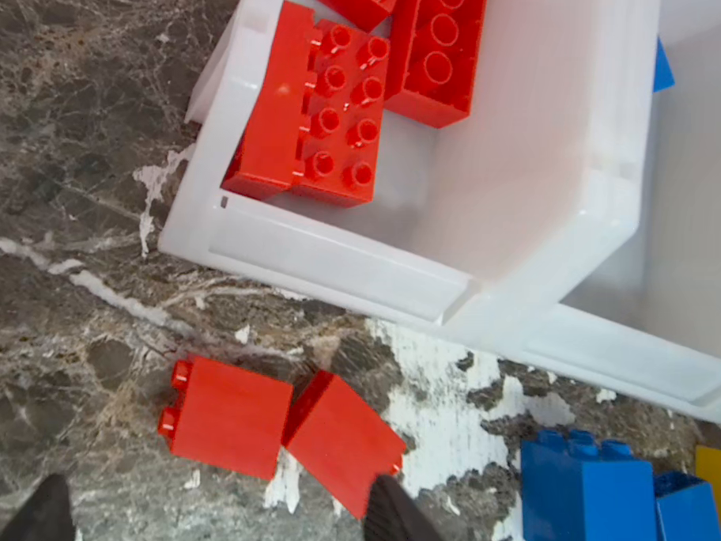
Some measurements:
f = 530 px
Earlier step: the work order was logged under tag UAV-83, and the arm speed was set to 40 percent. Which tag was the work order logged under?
The work order was logged under tag UAV-83.
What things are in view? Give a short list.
Toy bricks, white bins, marbled surface, dark gripper fingertips
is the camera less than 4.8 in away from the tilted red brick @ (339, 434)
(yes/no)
no
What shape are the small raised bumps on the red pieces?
Round, like short cylinders
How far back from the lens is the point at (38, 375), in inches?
About 6.7 in from the camera.
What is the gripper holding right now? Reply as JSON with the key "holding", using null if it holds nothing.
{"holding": null}
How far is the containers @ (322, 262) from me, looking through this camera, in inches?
The containers @ (322, 262) sits about 7.1 in away.
